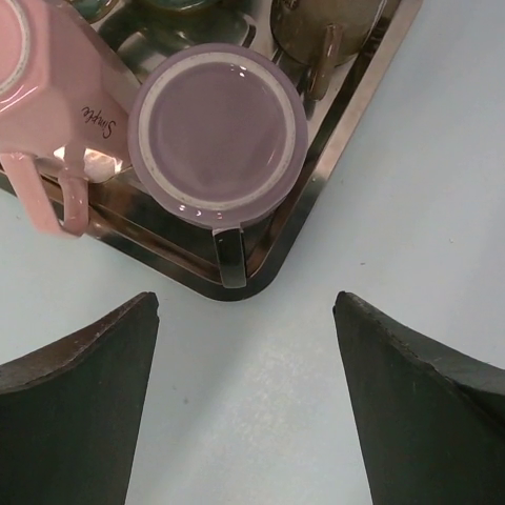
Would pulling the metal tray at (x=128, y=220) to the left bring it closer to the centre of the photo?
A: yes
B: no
B: no
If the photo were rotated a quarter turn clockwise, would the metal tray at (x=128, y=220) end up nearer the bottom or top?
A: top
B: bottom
A: top
